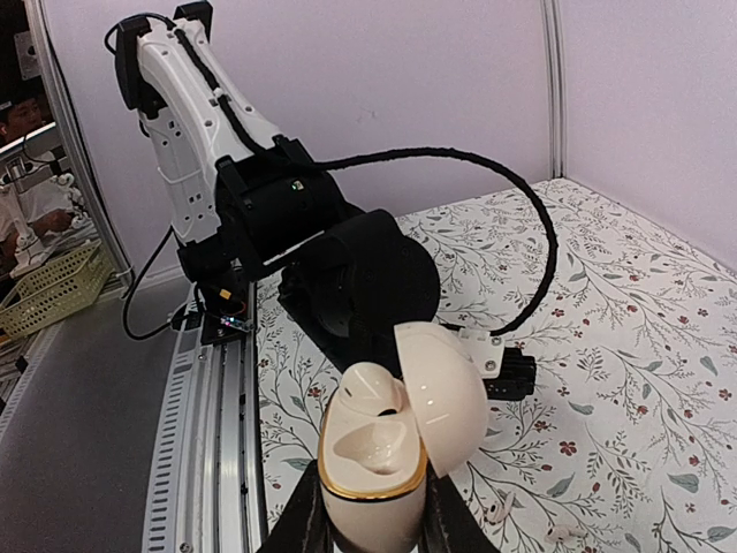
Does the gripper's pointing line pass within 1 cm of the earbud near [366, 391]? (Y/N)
N
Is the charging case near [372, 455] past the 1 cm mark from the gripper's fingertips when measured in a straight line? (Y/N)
Y
